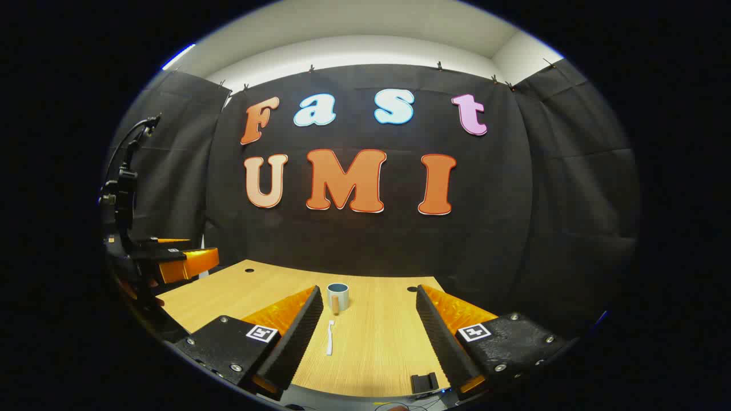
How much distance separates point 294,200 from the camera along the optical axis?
2.695 ft

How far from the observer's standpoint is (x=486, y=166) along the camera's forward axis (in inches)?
26.65

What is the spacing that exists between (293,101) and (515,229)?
134.7 cm

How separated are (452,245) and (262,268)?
0.978 metres

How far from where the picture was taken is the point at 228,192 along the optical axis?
0.837 metres

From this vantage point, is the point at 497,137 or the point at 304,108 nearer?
the point at 497,137

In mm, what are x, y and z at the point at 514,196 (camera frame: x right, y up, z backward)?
(706, 77, -662)

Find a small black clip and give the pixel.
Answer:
(424, 382)

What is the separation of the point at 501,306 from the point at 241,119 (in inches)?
79.78

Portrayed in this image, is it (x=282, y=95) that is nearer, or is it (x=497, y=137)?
(x=497, y=137)

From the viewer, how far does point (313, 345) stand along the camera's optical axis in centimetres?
33.2

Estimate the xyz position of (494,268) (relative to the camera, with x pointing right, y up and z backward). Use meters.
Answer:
(0.650, -0.333, -0.721)

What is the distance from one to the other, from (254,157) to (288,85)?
515 millimetres

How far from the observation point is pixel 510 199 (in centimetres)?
66.9

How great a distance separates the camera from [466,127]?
661 millimetres

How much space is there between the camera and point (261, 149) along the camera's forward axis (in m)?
0.796

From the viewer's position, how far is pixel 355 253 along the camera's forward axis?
2.738 ft
